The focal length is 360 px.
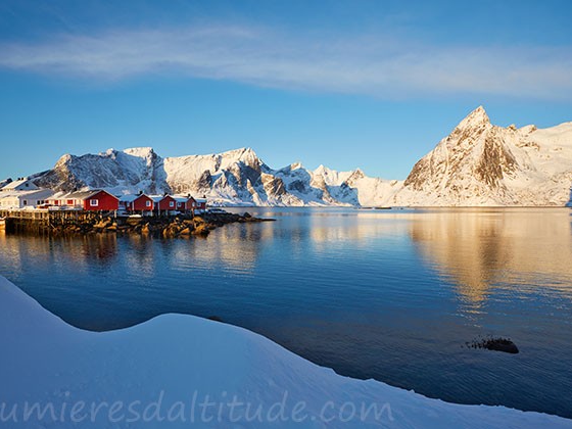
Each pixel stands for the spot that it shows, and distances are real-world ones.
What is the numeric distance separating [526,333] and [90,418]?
619 inches

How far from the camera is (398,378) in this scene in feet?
35.5

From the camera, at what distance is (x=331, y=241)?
52.0 m

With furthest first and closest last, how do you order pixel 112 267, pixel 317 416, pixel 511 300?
pixel 112 267 → pixel 511 300 → pixel 317 416

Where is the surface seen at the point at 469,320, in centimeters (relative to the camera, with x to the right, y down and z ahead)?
(848, 489, 1637)

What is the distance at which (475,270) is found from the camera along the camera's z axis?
28872 mm

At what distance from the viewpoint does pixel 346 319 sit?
16715 millimetres

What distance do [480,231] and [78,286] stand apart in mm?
65841

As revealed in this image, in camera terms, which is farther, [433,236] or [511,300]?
[433,236]

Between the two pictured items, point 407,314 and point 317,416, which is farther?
point 407,314

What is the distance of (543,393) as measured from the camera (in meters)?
9.90

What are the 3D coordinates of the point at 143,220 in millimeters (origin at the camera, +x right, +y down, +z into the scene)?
(-28916, 1180, 73143)

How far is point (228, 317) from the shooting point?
17424 millimetres

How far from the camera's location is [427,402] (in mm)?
8091

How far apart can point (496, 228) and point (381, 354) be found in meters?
71.9

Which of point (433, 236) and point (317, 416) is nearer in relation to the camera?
point (317, 416)

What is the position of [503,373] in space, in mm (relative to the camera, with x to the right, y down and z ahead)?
(6830, 5001, 11121)

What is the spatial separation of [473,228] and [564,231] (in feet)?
51.0

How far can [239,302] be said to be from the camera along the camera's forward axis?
2001cm

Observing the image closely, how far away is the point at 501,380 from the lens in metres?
10.7

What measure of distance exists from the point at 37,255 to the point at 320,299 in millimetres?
33677

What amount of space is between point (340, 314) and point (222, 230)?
57.1 meters

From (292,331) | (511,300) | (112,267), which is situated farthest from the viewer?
(112,267)
